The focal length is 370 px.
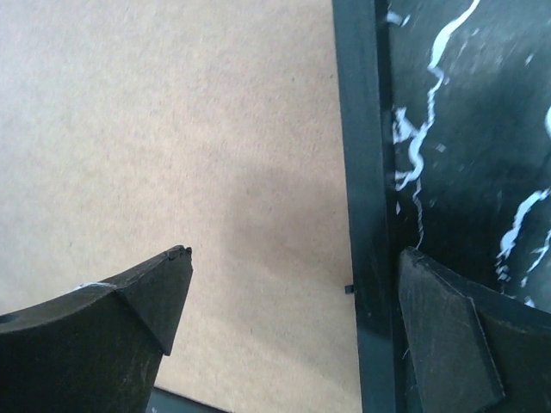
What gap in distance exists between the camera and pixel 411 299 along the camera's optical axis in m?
0.12

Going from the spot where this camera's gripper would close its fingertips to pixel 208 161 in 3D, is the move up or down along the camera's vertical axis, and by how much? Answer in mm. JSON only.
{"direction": "up", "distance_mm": 41}

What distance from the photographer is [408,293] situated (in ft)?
0.42

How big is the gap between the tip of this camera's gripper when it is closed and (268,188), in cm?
3.8

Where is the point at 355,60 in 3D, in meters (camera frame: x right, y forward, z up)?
(0.029, 0.134, 0.053)

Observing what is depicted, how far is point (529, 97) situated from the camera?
0.11 m

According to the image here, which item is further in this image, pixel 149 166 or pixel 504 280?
pixel 149 166

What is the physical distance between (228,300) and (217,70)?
11.9 centimetres

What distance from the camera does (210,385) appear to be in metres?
0.24

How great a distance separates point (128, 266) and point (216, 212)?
0.09 m

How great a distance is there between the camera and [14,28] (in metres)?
0.24

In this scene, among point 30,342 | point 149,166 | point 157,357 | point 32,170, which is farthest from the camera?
point 32,170

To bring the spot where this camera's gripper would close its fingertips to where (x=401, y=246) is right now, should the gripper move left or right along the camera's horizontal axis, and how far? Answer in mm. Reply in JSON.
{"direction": "right", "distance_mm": 45}

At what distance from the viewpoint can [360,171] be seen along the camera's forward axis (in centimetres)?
14.4

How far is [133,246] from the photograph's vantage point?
0.780 feet

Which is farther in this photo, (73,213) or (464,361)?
(73,213)

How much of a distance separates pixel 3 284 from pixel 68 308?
0.33 m

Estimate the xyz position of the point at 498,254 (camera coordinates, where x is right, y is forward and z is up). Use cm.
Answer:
(8.2, 12.8, -1.7)

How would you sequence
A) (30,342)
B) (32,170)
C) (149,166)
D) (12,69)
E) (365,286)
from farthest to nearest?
(32,170), (12,69), (149,166), (365,286), (30,342)

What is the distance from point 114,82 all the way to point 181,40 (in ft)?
0.17

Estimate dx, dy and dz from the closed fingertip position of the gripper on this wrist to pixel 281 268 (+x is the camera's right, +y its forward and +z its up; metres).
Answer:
(-0.003, 0.034, -0.011)

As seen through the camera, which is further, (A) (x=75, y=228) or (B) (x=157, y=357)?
(A) (x=75, y=228)

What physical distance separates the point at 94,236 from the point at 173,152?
0.328 feet

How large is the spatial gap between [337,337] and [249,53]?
0.14m

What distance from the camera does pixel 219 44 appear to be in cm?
16.7

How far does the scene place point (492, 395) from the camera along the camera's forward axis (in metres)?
0.07

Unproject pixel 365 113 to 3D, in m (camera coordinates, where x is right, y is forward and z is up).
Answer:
(0.034, 0.137, 0.035)
